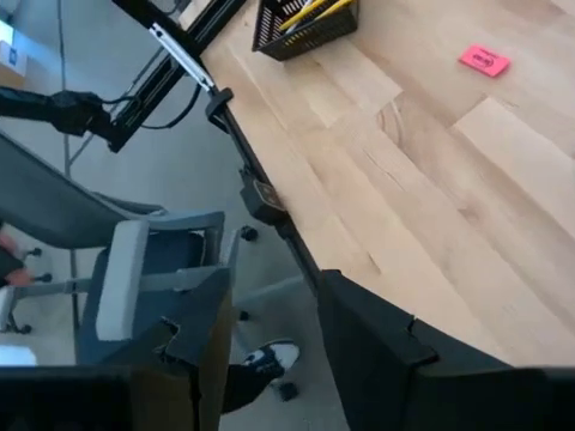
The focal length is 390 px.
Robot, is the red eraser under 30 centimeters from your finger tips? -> nope
